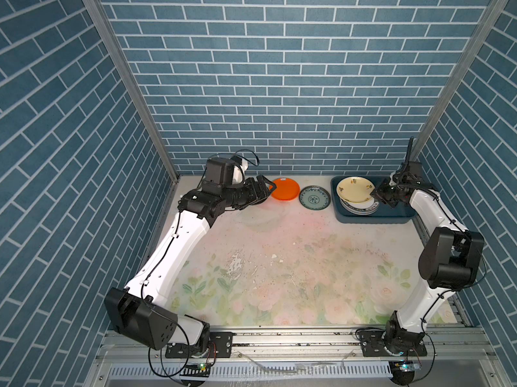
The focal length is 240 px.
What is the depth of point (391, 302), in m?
0.848
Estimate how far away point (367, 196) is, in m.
0.959
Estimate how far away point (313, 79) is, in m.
0.905
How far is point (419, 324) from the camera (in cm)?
62.1
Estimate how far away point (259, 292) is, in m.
0.866
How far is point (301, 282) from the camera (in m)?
0.891
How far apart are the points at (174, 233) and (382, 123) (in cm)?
96.5
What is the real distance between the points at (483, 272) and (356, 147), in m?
0.675
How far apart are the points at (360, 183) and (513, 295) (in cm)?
57.3
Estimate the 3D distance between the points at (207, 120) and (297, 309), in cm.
84.7
